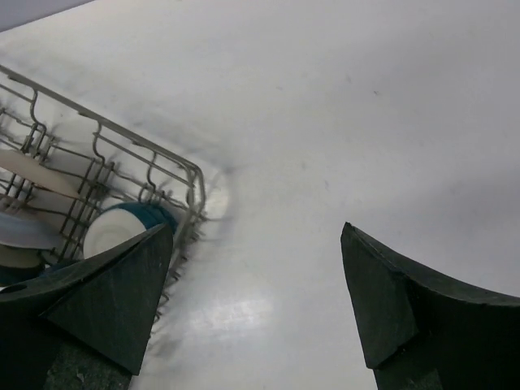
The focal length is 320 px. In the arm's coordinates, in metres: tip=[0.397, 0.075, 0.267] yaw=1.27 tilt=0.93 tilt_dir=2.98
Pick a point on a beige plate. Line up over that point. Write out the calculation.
Beige plate: at (13, 162)
Spot straight below the gripper: (300, 216)
Offset right in the picture ~ -0.300 m
Offset up in the picture ~ 0.058 m
Picture right, in the arm's axes = (cos(yaw), sin(yaw)) = (cos(1.27), sin(1.27)) = (0.296, 0.955)
Picture up, in the arm's axes = (-sin(yaw), cos(yaw)) = (-0.955, 0.296)
Move = offset right * picture right + offset up * picture up = -0.300 * (0.296, 0.955) + 0.058 * (-0.955, 0.296) = (-0.144, -0.269) m
Goal = tip + move = (0.397, 0.075) + (-0.144, -0.269) = (0.253, -0.194) m
Distance to move = sqrt((-0.144)**2 + (-0.269)**2) = 0.305 m
Lined up already (within 0.02 m)? 0.305 >= 0.02, so no
